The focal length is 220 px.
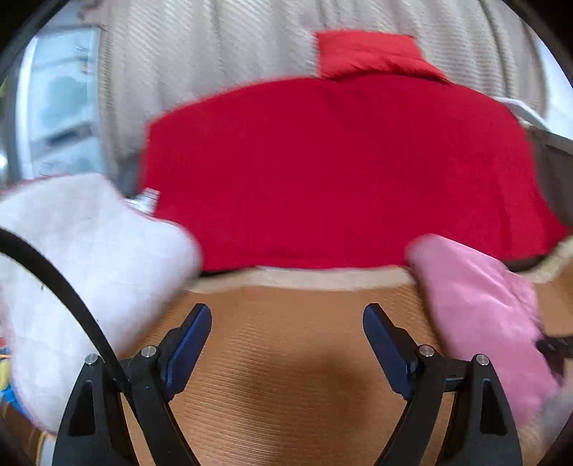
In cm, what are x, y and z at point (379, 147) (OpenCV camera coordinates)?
(22.7, -23.8, 45.6)

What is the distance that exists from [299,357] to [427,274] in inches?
9.58

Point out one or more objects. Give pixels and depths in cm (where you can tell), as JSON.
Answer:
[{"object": "white quilted cushion", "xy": [82, 272]}, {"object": "black cable", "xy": [61, 286]}, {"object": "red garment", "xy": [340, 172], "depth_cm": 47.8}, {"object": "pink garment", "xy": [476, 308]}, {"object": "bare mat", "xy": [286, 358], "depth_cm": 27.7}]

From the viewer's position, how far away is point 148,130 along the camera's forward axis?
0.637m

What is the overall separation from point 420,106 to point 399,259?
0.414 metres

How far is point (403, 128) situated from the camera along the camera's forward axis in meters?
0.434

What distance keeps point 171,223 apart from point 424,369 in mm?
538

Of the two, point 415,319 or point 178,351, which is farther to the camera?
point 415,319

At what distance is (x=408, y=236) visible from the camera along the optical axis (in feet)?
1.391

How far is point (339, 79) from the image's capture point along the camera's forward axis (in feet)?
1.558

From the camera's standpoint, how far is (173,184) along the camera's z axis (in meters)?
0.588

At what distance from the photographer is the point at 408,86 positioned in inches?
16.23

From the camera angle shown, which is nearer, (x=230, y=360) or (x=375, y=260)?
(x=230, y=360)

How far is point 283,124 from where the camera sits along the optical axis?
0.512 meters

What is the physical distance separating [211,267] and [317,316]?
28.1 cm

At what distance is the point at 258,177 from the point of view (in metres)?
0.518

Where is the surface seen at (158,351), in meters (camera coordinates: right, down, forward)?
(-0.051, 0.042, 0.070)

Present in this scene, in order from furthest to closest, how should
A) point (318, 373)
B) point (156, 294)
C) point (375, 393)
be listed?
point (156, 294)
point (318, 373)
point (375, 393)
